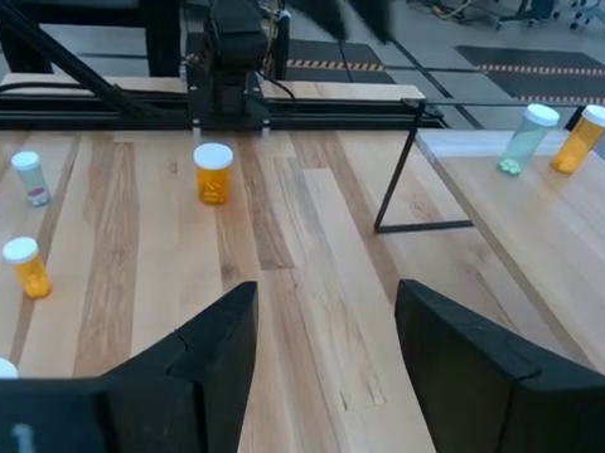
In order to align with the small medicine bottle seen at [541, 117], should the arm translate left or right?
Right, judging by the image.
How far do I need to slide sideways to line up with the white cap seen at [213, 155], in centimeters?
10.3 cm left.
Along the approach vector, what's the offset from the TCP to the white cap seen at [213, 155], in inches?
Roughly 15.4 in ahead of the tips.
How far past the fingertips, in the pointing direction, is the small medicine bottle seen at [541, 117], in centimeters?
26.5 cm ahead.
